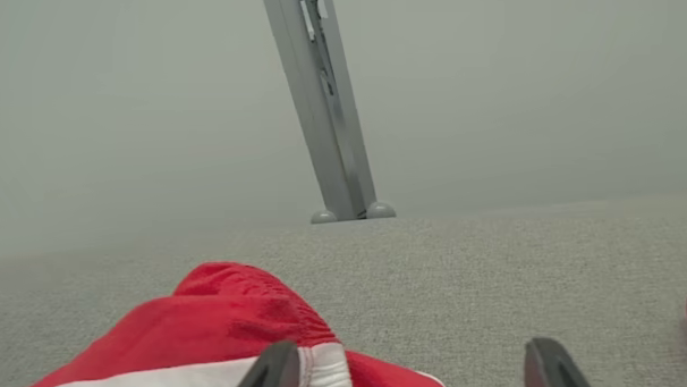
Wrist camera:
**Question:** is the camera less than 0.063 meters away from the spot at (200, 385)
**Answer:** Nope

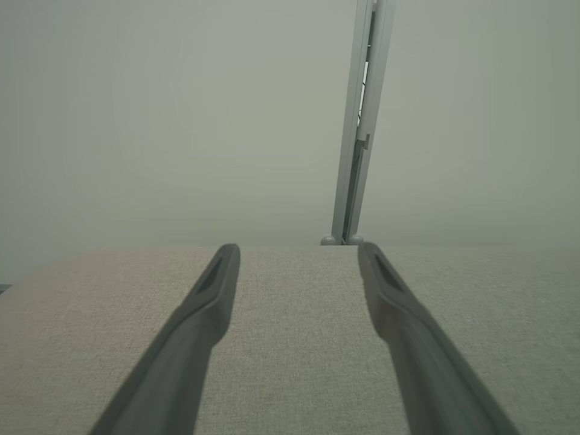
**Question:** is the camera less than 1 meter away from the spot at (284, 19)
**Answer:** Yep

